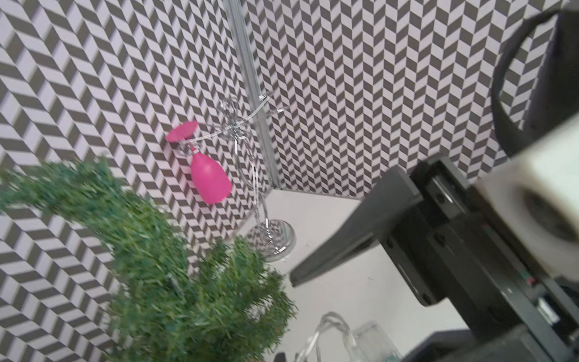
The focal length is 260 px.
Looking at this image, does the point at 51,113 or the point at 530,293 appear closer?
the point at 530,293

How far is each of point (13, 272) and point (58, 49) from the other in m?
0.342

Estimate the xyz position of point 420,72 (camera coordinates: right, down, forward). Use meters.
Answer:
(0.291, -0.224, 0.629)

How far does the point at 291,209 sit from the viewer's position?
32.06 inches

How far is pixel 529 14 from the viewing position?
0.511m

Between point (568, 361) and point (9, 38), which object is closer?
point (568, 361)

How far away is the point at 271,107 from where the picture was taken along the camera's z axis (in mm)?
860

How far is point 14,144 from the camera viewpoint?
14.78 inches

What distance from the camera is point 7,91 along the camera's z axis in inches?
14.48

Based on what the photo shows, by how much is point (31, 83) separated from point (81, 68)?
80mm

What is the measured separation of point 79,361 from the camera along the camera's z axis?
452 millimetres

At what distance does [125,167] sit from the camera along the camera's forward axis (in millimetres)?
524

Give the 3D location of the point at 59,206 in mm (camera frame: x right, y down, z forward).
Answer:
(-159, 17, 169)

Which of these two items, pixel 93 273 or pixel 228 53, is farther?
pixel 228 53

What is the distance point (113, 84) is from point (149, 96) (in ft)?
0.241

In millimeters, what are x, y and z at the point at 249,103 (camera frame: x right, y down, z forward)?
(-129, -227, 848)

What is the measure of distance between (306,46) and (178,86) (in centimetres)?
33.8

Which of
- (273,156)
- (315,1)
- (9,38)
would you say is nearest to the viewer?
(9,38)

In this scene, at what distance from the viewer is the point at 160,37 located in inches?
22.29

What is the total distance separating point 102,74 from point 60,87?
0.075 meters

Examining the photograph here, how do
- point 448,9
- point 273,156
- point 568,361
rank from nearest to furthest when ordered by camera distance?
point 568,361
point 448,9
point 273,156

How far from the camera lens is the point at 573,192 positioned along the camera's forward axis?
0.213 ft

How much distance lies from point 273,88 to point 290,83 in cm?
6.2
